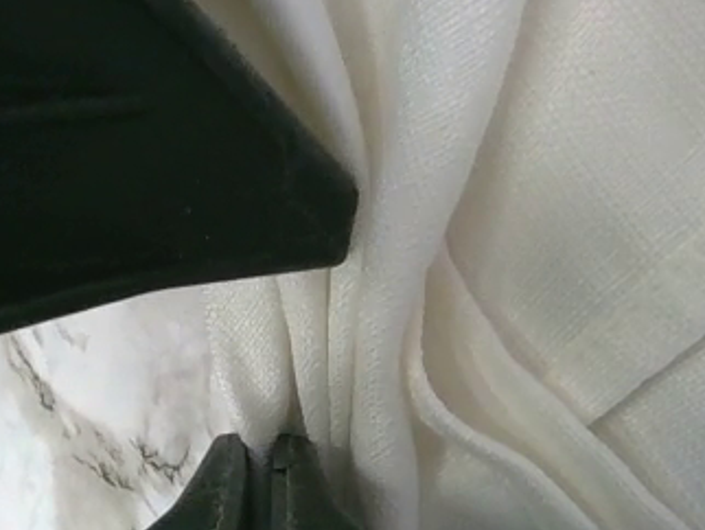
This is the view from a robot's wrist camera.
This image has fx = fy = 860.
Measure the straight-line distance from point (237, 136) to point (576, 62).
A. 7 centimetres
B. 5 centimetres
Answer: B.
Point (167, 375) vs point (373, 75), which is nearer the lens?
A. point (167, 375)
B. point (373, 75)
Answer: B.
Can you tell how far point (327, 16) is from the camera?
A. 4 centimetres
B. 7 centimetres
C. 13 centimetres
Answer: C.
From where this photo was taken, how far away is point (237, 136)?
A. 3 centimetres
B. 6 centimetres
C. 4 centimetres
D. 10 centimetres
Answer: D.
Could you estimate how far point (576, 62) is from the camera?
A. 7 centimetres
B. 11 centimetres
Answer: B.
